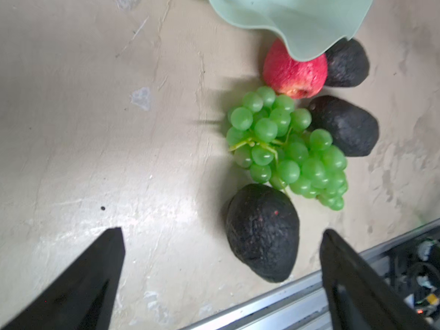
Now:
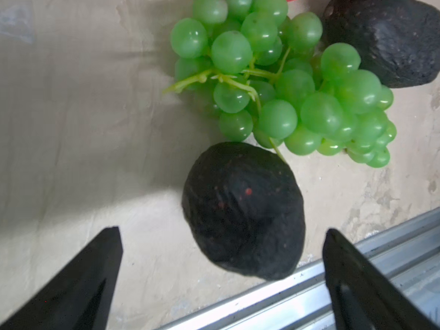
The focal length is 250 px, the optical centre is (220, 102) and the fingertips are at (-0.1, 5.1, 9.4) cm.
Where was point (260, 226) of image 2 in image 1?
[281, 235]
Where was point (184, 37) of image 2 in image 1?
[241, 119]
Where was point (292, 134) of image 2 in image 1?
[296, 181]
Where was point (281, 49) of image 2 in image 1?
[287, 127]
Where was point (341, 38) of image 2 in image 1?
[319, 124]
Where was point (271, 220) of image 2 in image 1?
[287, 232]
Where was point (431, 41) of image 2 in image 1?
[367, 132]
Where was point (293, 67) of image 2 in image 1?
[294, 140]
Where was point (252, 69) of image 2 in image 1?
[274, 139]
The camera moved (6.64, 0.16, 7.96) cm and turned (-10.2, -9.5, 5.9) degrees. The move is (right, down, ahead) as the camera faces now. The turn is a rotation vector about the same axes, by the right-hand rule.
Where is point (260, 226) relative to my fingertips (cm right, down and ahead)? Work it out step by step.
Match in image 1: (281, 235)
Lens distortion: small
Without the rotation = (281, 235) rotated by (10.2, 9.5, -5.9) degrees = (332, 179)
Shift in x = 332 − 260 = 72 px
Pixels from centre = 332 − 220 = 112 px
Depth = (focal length × move right − pixels from centre × move ahead) / shift = (250 × 6.64 − 112 × 7.96) / 72 = (1660 − 891.52) / 72 = 768.48 / 72 = 10.7 cm
Right of the camera ≈ 1.7 cm
Down from the camera ≈ 5.0 cm
Offset = (right, down, depth) − fingertips = (1.7, 5.0, 10.7) − (-0.1, 5.1, 9.4) = (1.8, -0.1, 1.3) cm
If I closed now, would that point be between the fingertips? maybe
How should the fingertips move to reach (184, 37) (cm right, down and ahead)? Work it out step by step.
Match in image 1: (241, 119)
Lens distortion: small
Without the rotation = (241, 119) rotated by (10.2, 9.5, -5.9) degrees = (283, 70)
Shift in x = 283 − 184 = 99 px
Pixels from centre = 283 − 220 = 63 px
Depth = (focal length × move right − pixels from centre × move ahead) / shift = (250 × 6.64 − 63 × 7.96) / 99 = (1660 − 501.48) / 99 = 1158.52 / 99 = 11.7 cm
Right of the camera ≈ -1.7 cm
Down from the camera ≈ -2.8 cm
Offset = (right, down, depth) − fingertips = (-1.7, -2.8, 11.7) − (-0.1, 5.1, 9.4) = (-1.6, -7.9, 2.3) cm
If I closed now, would that point be between the fingertips? no
